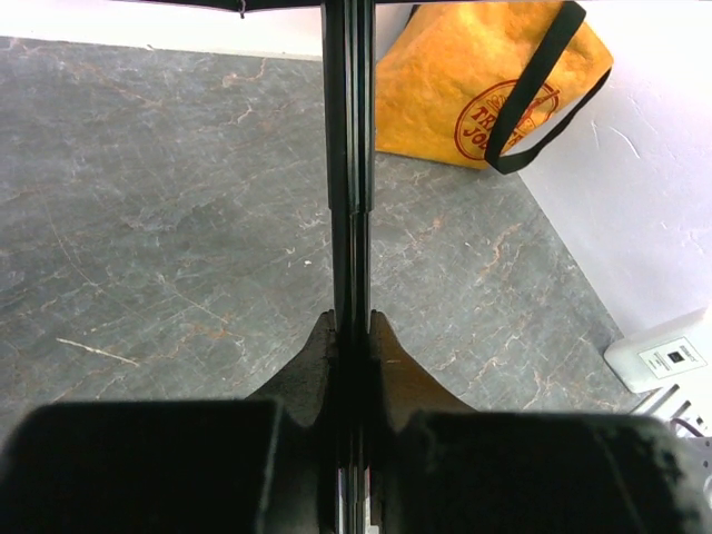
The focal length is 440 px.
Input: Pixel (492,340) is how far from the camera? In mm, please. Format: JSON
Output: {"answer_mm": 592}
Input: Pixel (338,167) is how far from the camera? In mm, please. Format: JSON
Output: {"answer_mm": 96}
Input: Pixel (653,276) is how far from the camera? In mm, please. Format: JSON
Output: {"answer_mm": 715}
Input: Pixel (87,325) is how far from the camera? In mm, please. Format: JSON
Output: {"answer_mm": 384}
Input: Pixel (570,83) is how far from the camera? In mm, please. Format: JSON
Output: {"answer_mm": 610}
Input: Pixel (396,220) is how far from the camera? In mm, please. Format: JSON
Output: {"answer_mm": 620}
